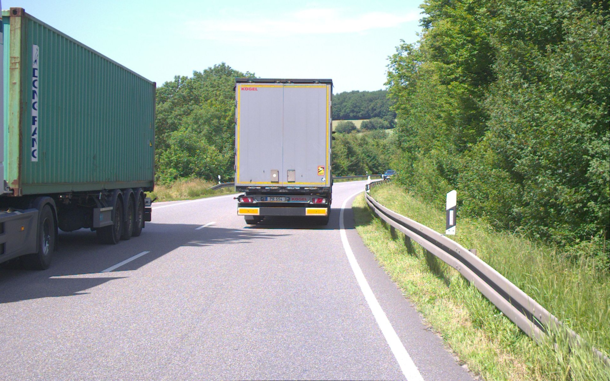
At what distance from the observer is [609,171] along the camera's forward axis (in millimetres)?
13113

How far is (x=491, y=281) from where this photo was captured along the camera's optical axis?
1073 centimetres

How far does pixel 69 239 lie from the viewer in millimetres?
17711

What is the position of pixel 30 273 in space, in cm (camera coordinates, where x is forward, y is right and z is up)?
(1595, -400, -127)

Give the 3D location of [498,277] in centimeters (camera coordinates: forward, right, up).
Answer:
(1002, 180, -83)

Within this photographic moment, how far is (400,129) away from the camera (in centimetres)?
5751

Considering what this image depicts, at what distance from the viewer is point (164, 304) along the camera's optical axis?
1268cm

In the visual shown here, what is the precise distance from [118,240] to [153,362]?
14823 mm

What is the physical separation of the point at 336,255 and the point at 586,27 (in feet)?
20.6

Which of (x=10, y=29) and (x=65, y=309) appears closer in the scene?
(x=65, y=309)

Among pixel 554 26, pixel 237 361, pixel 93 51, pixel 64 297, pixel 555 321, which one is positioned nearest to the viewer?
pixel 555 321

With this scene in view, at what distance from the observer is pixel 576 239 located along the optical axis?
14018 millimetres

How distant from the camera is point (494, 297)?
10.3m

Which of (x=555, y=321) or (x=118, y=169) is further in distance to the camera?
(x=118, y=169)

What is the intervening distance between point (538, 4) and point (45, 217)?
8.90m

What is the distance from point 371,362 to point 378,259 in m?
10.2

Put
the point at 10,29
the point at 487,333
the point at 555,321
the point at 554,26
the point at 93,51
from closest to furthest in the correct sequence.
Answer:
the point at 555,321, the point at 487,333, the point at 10,29, the point at 554,26, the point at 93,51

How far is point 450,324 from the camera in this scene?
34.6ft

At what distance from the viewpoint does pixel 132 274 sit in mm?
16017

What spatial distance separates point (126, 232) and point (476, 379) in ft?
51.9

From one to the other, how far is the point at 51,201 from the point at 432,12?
74.3ft

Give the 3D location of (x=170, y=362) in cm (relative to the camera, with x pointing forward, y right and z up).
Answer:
(877, -106, -141)
